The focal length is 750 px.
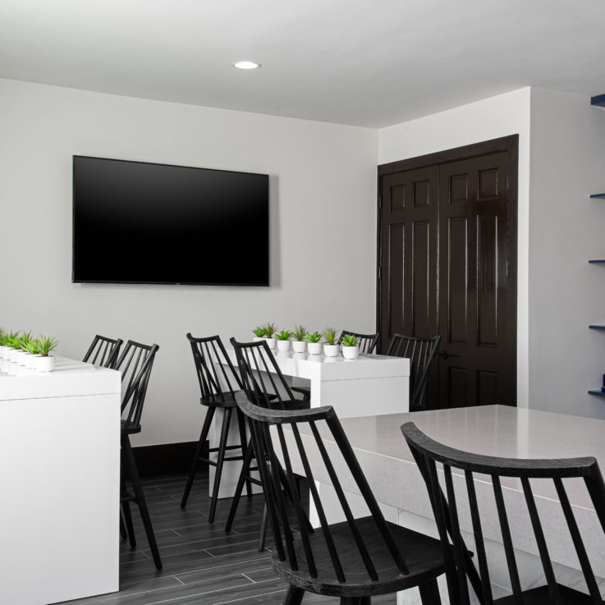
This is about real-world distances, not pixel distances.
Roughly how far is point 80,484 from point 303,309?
3.07 m

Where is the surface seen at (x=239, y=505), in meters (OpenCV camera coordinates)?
(-0.37, 1.20, 4.43)

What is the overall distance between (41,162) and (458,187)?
9.33 feet

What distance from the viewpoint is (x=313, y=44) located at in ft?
13.1

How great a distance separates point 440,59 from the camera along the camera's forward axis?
4215mm

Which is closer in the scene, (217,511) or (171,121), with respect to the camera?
(217,511)

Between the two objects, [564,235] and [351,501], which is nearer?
[351,501]

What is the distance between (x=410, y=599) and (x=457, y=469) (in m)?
0.92

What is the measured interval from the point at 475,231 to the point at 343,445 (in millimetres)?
3961

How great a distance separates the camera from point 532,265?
15.6 ft

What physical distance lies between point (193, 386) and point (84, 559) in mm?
2431

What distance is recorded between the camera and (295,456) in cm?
192

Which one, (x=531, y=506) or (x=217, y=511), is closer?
(x=531, y=506)

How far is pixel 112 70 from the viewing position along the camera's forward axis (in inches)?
176

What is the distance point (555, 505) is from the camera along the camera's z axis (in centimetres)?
124

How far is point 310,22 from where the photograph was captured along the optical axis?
143 inches

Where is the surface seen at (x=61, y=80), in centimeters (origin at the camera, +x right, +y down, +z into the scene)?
(-152, -140, 471)

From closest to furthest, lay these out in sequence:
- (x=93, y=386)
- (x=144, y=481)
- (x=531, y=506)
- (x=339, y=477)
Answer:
(x=531, y=506) < (x=339, y=477) < (x=93, y=386) < (x=144, y=481)

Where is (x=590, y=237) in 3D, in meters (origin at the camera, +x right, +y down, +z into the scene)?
(1.93, -0.43, 5.00)

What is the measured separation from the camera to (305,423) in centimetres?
203

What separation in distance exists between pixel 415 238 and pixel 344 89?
1359 millimetres

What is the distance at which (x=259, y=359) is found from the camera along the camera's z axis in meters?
4.25

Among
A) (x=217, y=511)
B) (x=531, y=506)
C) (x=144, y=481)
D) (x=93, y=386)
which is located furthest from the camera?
(x=144, y=481)
